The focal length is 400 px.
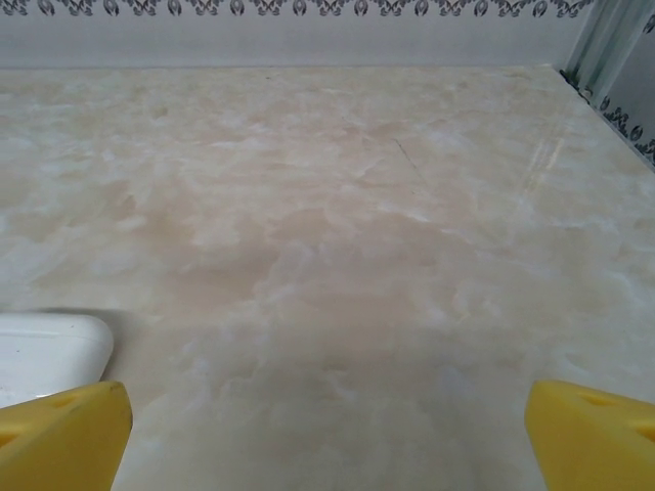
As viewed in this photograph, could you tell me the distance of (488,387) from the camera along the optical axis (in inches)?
7.03

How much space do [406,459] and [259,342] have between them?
82 millimetres

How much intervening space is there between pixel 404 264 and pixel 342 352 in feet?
0.21

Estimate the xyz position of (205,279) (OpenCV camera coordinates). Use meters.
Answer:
(-0.066, 0.016, 0.216)

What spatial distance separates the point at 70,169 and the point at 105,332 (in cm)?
16.0

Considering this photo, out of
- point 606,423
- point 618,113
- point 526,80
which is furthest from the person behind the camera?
point 618,113

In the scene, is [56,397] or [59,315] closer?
[56,397]

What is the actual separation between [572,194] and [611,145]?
3.26 inches

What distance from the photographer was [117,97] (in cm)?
34.7

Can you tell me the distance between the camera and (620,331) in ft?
0.65

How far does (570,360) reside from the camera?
18.8cm

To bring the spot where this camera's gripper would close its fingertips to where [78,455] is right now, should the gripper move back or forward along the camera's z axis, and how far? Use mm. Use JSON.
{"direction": "back", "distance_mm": 17}

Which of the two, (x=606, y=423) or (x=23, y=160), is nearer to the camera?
(x=606, y=423)

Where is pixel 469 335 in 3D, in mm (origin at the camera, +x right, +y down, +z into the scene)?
(69, 42, 196)

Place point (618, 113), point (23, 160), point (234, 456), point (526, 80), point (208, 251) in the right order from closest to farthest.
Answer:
point (234, 456) → point (208, 251) → point (23, 160) → point (526, 80) → point (618, 113)

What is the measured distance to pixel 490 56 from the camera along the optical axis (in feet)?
1.41

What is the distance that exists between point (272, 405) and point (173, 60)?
38.4cm

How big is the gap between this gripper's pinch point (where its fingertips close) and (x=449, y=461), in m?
0.09

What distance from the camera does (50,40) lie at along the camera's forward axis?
398 millimetres

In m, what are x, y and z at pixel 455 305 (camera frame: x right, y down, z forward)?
(0.066, 0.029, 0.207)

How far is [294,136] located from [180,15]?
19.8 cm

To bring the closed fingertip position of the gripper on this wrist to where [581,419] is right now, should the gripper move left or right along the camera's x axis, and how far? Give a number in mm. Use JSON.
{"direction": "right", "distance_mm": 47}

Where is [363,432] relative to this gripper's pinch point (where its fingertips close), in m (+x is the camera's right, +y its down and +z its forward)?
(0.014, 0.040, 0.071)

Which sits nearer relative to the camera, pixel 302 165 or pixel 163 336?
pixel 163 336

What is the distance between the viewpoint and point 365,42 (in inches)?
16.30

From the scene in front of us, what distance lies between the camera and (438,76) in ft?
1.26

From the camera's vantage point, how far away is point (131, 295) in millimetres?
208
